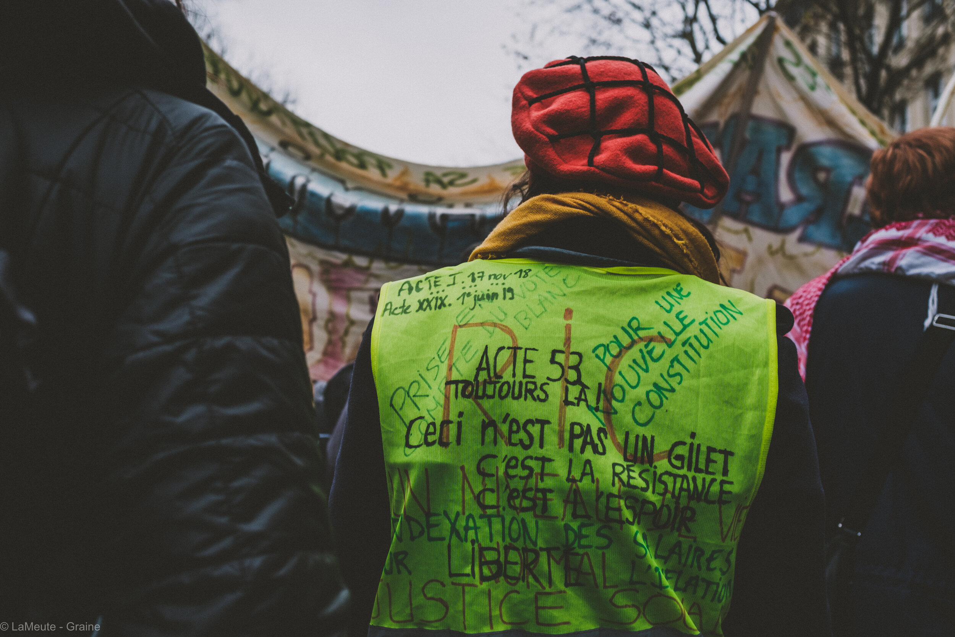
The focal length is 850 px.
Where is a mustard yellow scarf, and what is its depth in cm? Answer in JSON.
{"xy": [621, 211], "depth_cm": 102.5}
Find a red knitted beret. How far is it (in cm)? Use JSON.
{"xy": [614, 130], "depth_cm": 107.6}
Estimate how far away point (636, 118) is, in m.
1.081
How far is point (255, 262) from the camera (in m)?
0.743
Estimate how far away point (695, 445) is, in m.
0.965
